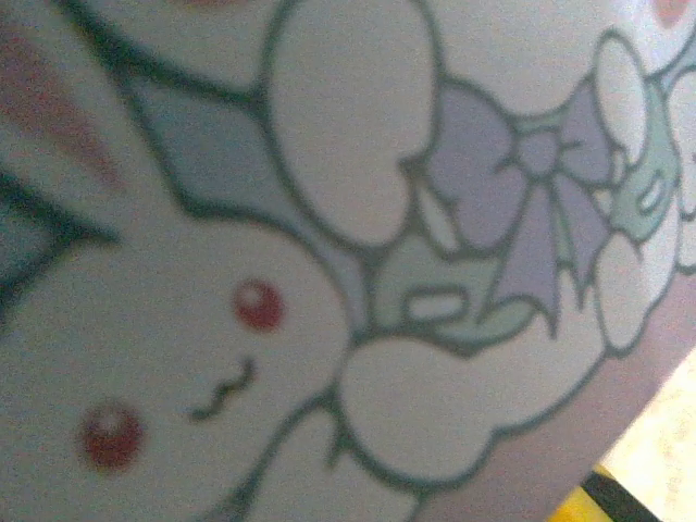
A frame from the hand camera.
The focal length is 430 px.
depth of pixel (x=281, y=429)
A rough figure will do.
4 cm.
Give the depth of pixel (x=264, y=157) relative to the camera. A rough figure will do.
4 cm.
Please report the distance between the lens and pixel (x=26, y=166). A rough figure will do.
3 cm.
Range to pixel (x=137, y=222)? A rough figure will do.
4 cm.
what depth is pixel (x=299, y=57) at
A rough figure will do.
4 cm.
